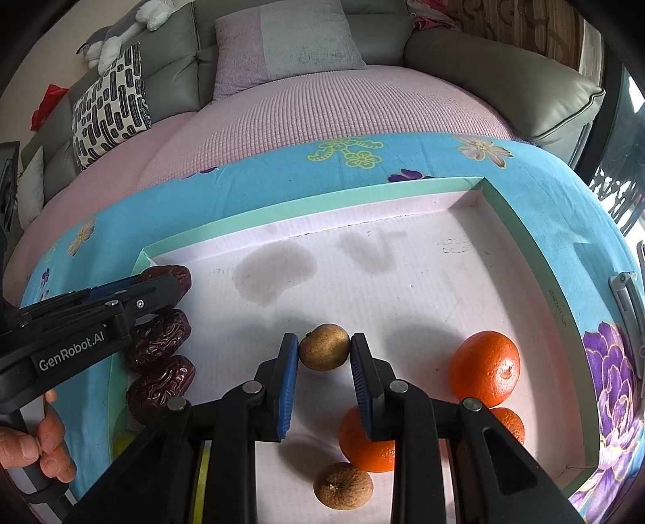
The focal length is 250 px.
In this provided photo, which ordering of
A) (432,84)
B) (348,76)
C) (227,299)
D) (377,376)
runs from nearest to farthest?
(377,376) < (227,299) < (432,84) < (348,76)

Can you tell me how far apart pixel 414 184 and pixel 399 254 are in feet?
0.169

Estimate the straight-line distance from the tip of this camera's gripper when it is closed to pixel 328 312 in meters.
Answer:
0.022

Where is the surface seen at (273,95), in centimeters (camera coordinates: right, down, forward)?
(-9.3, -34.9, 37.5)

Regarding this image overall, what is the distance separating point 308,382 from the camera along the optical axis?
12.3 centimetres

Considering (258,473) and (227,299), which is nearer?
(258,473)

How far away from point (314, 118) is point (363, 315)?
29.5 centimetres

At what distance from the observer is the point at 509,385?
80 mm

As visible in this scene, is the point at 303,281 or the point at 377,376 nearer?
the point at 377,376

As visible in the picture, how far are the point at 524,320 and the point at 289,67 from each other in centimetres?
65.2

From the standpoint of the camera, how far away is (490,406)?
84 millimetres

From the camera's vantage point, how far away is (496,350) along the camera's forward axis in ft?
0.280

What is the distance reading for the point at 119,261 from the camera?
0.673ft

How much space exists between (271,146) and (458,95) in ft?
1.176

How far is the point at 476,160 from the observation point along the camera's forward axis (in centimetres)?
20.6

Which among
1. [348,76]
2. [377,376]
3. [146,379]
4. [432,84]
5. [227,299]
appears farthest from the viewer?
[348,76]

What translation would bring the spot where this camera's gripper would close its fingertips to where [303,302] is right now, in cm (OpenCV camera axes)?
(-1.2, -2.1, 2.0)

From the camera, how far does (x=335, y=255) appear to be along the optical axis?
0.539ft

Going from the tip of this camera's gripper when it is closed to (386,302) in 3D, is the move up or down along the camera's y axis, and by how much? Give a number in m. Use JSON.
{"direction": "up", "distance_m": 0.022}

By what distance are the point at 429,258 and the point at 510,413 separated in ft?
0.356

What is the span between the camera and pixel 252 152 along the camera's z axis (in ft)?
0.956

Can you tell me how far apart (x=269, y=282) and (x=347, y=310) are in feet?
0.182

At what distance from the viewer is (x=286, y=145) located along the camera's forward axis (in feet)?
0.946

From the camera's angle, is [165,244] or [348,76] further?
[348,76]

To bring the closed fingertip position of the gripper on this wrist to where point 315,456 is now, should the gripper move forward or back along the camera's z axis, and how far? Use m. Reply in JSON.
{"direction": "back", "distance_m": 0.028}

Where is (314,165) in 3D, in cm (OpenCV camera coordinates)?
(-0.7, -11.0, 22.6)

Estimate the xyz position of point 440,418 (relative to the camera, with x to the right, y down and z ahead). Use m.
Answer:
(0.040, 0.047, 0.065)
